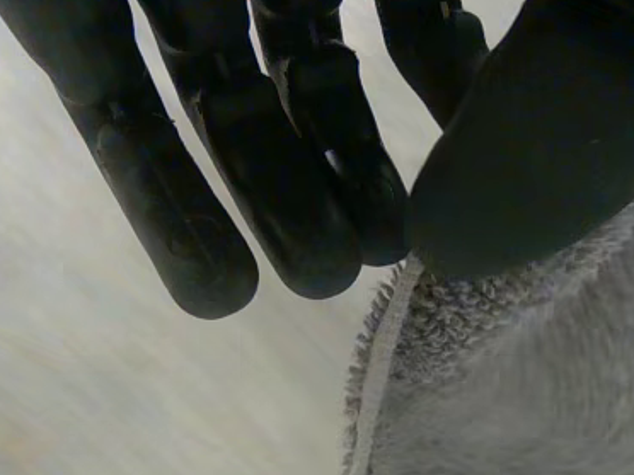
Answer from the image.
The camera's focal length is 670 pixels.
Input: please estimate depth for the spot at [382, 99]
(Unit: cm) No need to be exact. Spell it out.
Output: Seventy-three centimetres.
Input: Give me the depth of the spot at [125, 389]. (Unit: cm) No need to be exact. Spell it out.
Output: Fifty-eight centimetres.
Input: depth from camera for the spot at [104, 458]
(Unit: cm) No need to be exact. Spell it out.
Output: Fifty-five centimetres.
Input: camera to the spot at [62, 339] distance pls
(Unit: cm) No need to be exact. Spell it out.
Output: Fifty-eight centimetres.
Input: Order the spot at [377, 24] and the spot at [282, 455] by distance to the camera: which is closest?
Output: The spot at [282, 455].
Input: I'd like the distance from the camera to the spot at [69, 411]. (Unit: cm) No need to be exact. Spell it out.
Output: Fifty-six centimetres.
